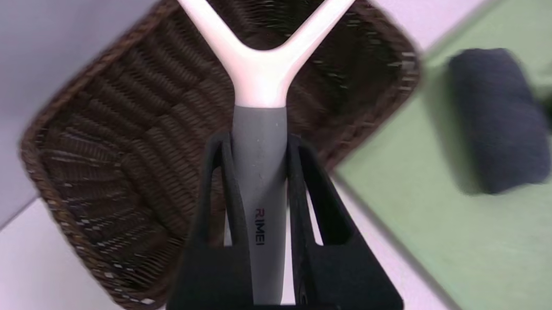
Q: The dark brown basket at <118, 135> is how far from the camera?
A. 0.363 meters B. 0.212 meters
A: A.
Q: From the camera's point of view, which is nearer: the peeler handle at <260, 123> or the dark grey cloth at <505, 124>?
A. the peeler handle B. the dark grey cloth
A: A.
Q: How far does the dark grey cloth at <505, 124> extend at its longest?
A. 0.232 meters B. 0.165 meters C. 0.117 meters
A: C.
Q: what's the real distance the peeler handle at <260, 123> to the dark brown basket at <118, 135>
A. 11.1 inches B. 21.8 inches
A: A.
